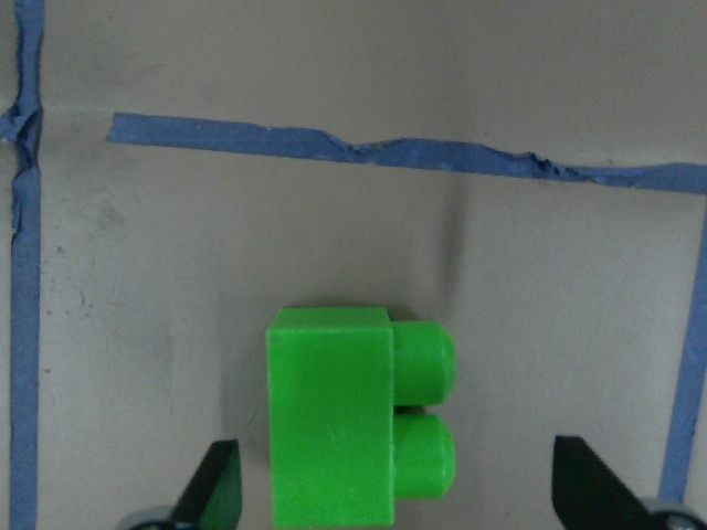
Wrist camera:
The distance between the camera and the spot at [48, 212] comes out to 17.7 centimetres.
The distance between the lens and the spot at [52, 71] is 17.2 centimetres.
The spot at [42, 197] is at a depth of 17.6 centimetres.
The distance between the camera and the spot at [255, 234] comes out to 17.9 centimetres.
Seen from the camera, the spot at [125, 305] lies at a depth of 18.1 centimetres.
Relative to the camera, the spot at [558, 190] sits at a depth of 17.8 centimetres.
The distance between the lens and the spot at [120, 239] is 17.8 centimetres.
